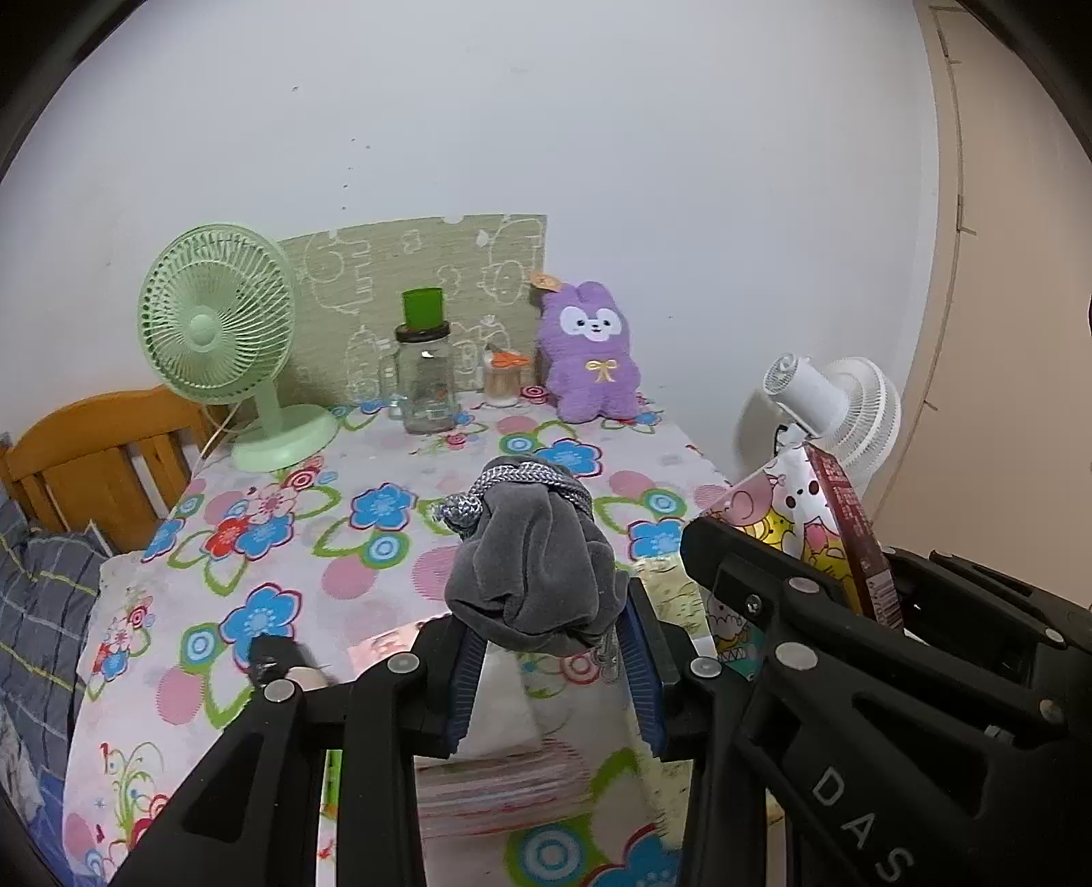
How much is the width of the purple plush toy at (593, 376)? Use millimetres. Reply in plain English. From the image, the width of the purple plush toy at (593, 376) is estimated at 114 mm.
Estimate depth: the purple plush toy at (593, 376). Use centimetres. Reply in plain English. Measured from the camera, the purple plush toy at (593, 376) is 55.1 cm away.
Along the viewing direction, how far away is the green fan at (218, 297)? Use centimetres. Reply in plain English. The green fan at (218, 297) lies at roughly 29.7 cm from the camera.
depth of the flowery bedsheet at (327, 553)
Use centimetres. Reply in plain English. The z-distance from the camera to the flowery bedsheet at (327, 553) is 35.0 cm.
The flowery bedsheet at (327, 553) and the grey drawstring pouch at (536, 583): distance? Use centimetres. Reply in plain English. The straight-line distance between the flowery bedsheet at (327, 553) and the grey drawstring pouch at (536, 583) is 33.4 cm.
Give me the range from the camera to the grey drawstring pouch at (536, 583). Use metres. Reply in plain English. The z-distance from the camera to the grey drawstring pouch at (536, 583) is 0.091 m.
